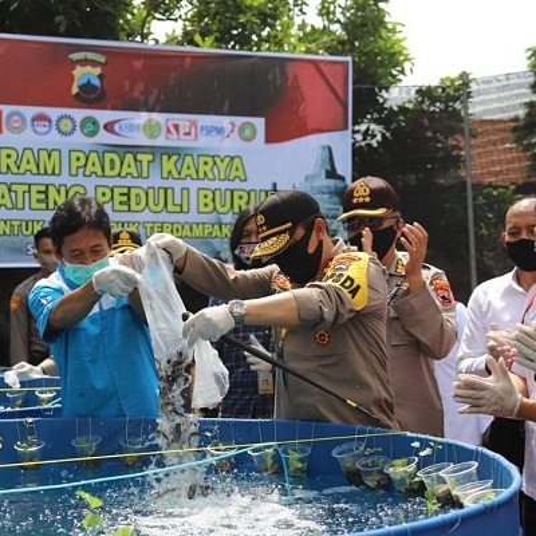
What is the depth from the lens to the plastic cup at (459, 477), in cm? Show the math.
Opposite edges: (441, 477), (477, 462)
Physical span across the view ≈ 11.1 cm
Apparent span = √((477 - 441)² + (477 - 462)²) = 39 px
Focal length ≈ 1150 px
Distance = focal length × physical span / apparent span = 1150 × 11.1 / 39 = 327.3 cm
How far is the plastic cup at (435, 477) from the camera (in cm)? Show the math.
Opposite edges: (423, 482), (453, 463)
Physical span across the view ≈ 10.4 cm
Apparent span = √((453 - 423)² + (482 - 463)²) = 36 px
Distance = focal length × physical span / apparent span = 1150 × 10.4 / 36 = 332.2 cm
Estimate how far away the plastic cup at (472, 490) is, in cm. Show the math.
Opposite edges: (457, 501), (490, 479)
Physical span across the view ≈ 11.3 cm
Apparent span = √((490 - 457)² + (501 - 479)²) = 40 px
Distance = focal length × physical span / apparent span = 1150 × 11.3 / 40 = 324.9 cm
